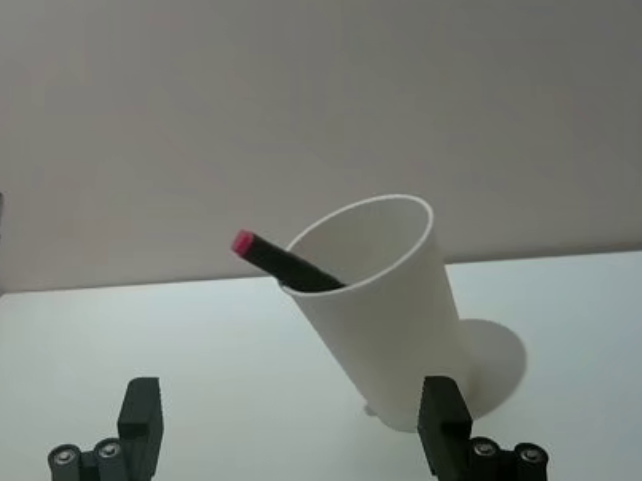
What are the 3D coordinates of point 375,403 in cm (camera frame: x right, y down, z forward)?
(3.0, 9.3, 35.6)

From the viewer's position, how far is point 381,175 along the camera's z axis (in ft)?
1.562

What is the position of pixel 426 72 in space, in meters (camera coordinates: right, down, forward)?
(0.065, -0.106, 0.410)

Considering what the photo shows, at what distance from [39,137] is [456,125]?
43.5 centimetres

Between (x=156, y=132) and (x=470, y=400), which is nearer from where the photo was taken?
(x=470, y=400)

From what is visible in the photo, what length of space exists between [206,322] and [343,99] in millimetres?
244

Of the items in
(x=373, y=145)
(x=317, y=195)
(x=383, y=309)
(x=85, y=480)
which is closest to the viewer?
(x=85, y=480)

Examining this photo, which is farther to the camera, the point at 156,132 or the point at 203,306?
the point at 203,306

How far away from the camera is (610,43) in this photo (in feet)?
1.167

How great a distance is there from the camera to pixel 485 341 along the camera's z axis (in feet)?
1.319

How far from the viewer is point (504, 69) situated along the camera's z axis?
0.388 m

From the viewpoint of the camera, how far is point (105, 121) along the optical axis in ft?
1.871

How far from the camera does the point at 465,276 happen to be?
470 mm

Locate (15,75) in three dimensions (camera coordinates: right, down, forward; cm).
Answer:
(-29.8, -16.1, 58.5)

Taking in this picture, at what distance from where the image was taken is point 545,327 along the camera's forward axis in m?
0.391

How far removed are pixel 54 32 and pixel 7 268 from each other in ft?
1.500

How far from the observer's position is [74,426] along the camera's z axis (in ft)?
1.660

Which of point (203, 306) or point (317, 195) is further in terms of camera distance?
point (203, 306)

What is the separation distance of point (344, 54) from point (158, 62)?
165mm

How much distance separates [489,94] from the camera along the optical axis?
0.401 meters

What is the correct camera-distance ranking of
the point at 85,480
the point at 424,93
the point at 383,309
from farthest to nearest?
the point at 424,93 → the point at 383,309 → the point at 85,480

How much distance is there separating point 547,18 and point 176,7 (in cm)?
25.7

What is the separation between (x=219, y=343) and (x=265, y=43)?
24.6 cm
